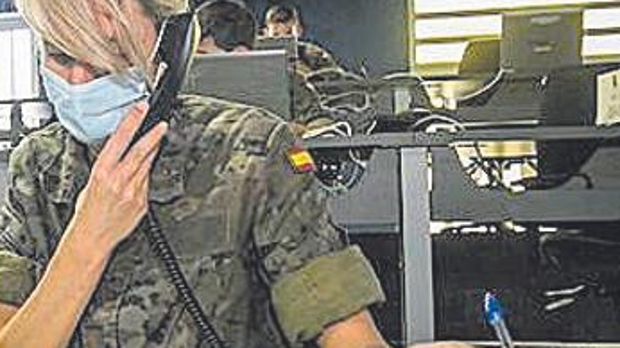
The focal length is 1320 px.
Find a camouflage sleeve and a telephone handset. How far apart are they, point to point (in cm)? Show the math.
Camouflage sleeve: pixel (305, 250), depth ≈ 178.0 cm
Telephone handset: pixel (169, 67), depth ≈ 179.4 cm
Difference across the image ≈ 30.8 cm
Depth difference = 179.4 − 178.0 = 1.4 cm
Total distance = √(difference across the image² + depth difference²) = √(30.8² + 1.4²) = 30.8 cm
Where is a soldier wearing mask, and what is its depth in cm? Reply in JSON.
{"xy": [203, 210], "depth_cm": 182.8}
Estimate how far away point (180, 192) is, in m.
1.84
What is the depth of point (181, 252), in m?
1.82
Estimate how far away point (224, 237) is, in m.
1.82
